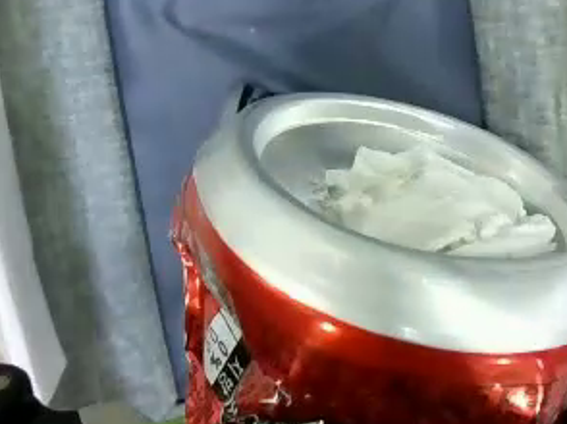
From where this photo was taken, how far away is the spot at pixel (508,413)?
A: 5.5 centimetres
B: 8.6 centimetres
B: 8.6 centimetres
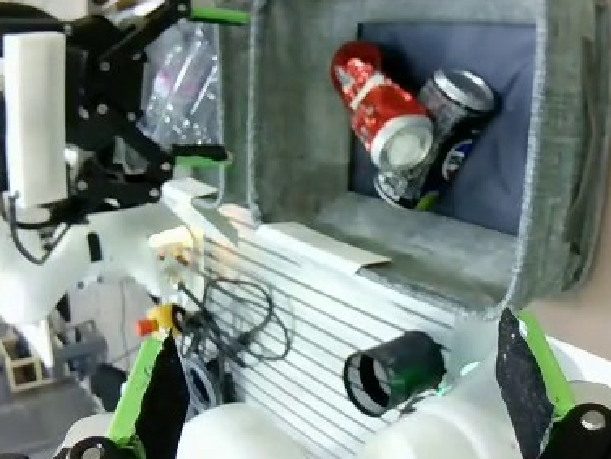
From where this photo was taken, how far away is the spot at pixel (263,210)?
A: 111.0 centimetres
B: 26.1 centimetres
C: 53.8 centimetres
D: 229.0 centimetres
C: 53.8 centimetres
